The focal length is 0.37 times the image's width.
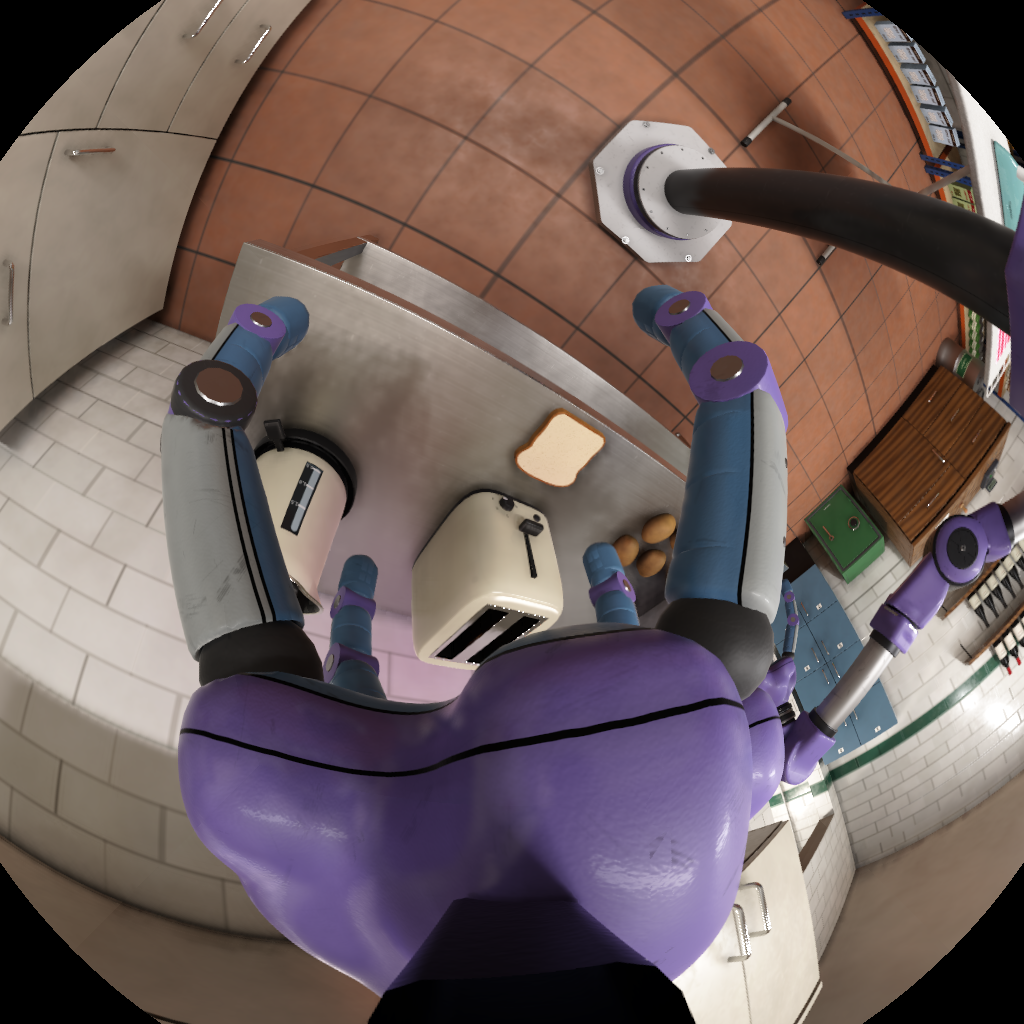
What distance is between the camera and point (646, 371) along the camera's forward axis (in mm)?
1324

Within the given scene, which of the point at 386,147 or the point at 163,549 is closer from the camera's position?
the point at 163,549

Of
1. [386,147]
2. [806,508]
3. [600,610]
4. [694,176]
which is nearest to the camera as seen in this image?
[600,610]

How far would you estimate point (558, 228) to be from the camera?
3.028 feet

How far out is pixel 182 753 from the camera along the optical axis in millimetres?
28

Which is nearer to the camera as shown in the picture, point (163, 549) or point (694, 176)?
point (163, 549)

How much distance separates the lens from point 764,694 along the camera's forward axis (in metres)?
0.06

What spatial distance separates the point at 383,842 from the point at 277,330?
5.03 inches

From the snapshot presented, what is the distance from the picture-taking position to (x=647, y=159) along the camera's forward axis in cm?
66.5

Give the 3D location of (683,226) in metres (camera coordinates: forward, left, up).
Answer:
(0.814, -0.518, 0.863)

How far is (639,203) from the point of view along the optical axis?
0.78m

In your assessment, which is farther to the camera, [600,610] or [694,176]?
[694,176]

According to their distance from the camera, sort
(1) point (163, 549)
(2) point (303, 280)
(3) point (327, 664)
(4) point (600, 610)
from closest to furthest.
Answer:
1. (3) point (327, 664)
2. (4) point (600, 610)
3. (2) point (303, 280)
4. (1) point (163, 549)

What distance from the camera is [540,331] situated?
1173 millimetres

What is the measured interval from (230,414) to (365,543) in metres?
0.61

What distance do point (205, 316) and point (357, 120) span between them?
2.707 feet

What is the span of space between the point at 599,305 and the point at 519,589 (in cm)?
107.7

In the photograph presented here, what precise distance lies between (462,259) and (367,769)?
1239 mm

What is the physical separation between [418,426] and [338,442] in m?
0.12

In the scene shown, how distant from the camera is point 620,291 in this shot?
1.09 meters

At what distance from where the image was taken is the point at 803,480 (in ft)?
6.33

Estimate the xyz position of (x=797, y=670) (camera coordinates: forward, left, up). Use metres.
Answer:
(2.000, -2.085, -1.158)

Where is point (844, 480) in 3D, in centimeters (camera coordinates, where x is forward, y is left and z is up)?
(201.4, -249.1, 23.6)
